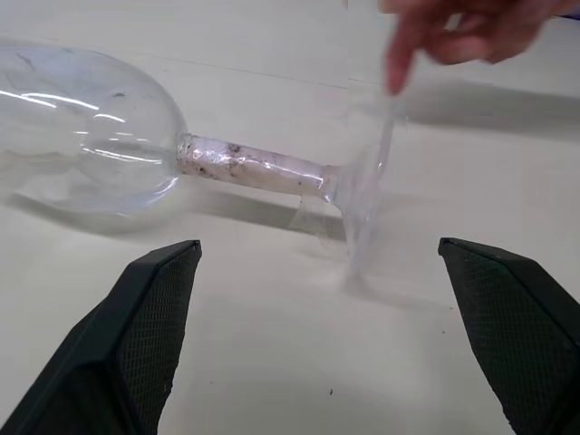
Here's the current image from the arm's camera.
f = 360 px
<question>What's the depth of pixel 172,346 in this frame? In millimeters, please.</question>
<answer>79</answer>
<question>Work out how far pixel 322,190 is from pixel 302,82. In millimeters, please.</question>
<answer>160</answer>
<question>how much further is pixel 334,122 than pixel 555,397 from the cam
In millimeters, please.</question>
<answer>180</answer>
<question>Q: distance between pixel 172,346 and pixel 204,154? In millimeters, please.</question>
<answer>91</answer>
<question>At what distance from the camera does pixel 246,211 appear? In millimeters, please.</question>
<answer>181</answer>
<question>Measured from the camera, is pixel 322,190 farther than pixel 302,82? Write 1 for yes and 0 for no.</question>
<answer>0</answer>
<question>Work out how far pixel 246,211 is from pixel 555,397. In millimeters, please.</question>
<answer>142</answer>
